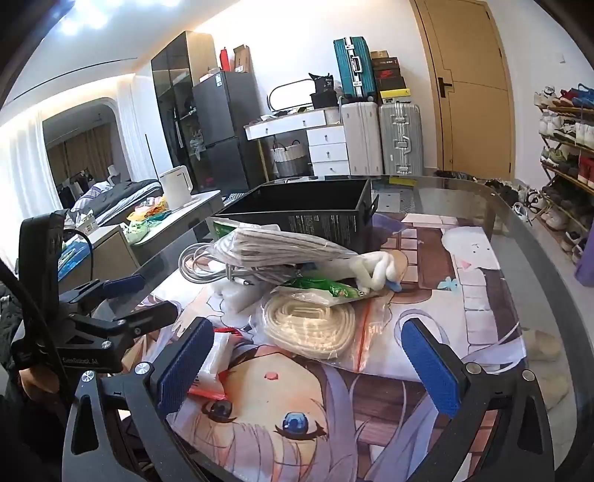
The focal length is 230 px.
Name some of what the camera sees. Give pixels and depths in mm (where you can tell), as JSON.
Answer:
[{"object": "green packet", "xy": [323, 287], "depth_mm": 186}, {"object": "bagged striped cloth", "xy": [281, 241], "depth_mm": 168}, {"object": "bagged cream rope", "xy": [312, 326]}, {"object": "coiled white cable", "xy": [200, 263]}, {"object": "open black box", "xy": [307, 211], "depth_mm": 221}, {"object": "white zip packet", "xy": [215, 356], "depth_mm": 151}]

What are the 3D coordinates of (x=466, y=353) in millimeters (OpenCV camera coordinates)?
(123, 76, 134)

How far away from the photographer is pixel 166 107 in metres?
2.09

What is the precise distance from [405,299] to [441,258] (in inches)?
3.40

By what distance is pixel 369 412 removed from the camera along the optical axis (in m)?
0.12

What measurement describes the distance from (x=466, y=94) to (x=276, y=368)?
2.57 meters

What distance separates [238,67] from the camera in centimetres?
187.3

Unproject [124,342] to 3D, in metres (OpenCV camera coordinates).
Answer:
(-0.114, 0.053, 0.100)

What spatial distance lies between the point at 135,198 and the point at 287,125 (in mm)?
1487

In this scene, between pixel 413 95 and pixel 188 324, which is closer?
pixel 188 324

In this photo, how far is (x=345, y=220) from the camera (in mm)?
213

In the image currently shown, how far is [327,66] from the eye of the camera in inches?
65.99

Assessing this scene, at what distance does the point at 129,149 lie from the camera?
7.957 ft

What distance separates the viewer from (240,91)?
6.197 feet

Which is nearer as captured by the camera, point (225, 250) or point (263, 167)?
point (225, 250)

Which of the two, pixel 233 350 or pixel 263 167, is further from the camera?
pixel 263 167

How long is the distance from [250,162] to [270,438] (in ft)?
8.11

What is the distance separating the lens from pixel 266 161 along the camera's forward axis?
2328 mm
